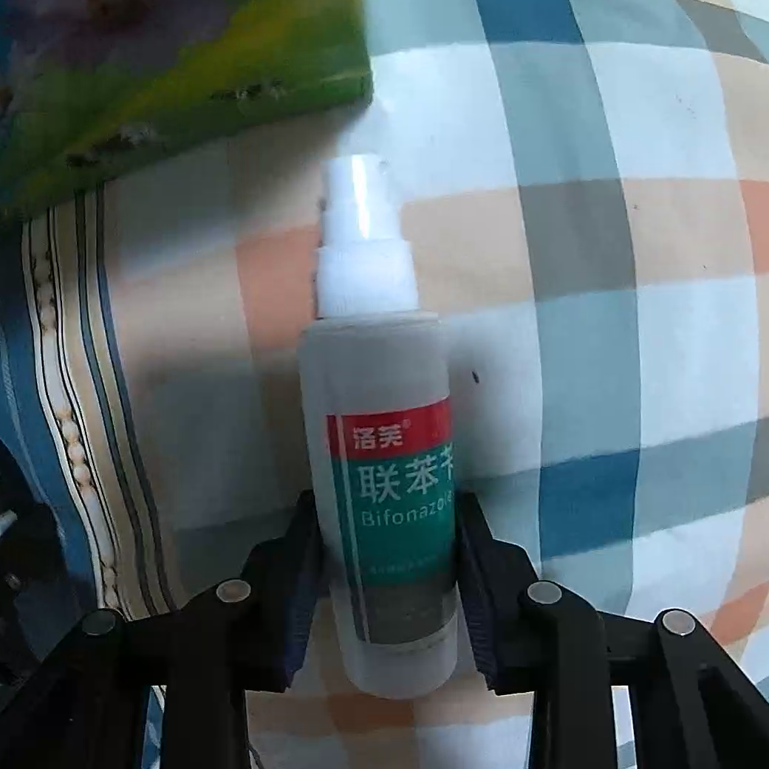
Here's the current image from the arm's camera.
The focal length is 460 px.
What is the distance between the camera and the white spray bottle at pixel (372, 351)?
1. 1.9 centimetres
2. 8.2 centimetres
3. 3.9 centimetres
2.
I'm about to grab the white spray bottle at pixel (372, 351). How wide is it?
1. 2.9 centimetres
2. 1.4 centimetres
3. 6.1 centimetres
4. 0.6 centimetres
1.
